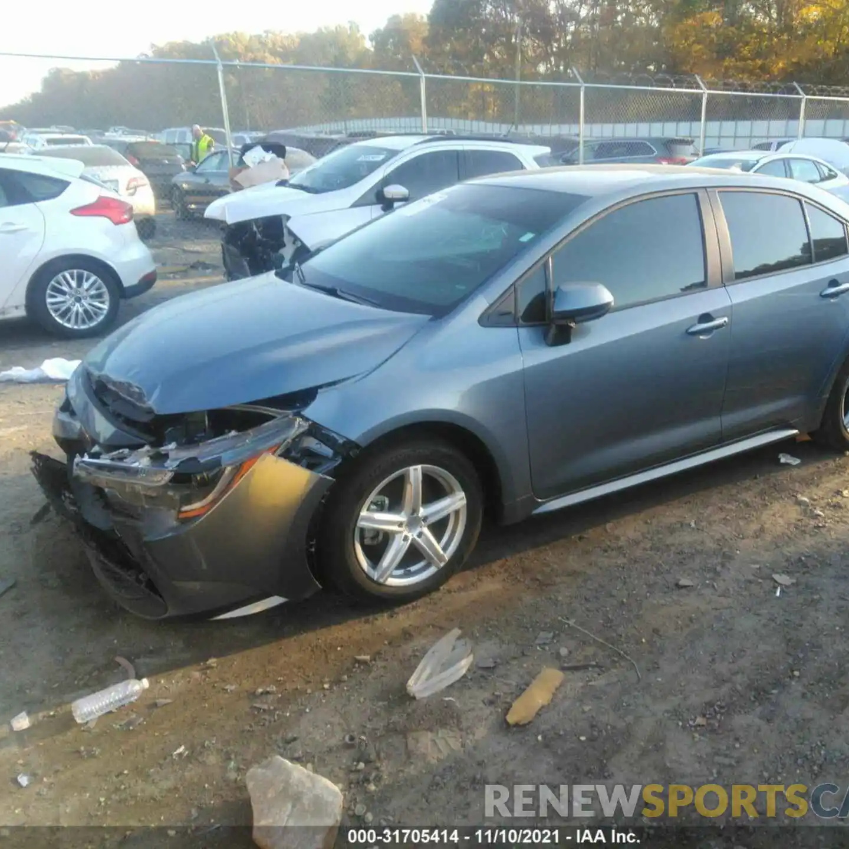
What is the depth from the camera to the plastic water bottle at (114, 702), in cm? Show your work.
Edge pixels: (72, 715), (148, 682)
Actual size across the view ~ 29.2 cm
Size in the image = sqrt((148 - 72)**2 + (715 - 682)**2) = 83 px
Focal length ~ 820 px
Depth = focal length * actual size / size in the image = 820 * 29.2 / 83 = 288.5 cm
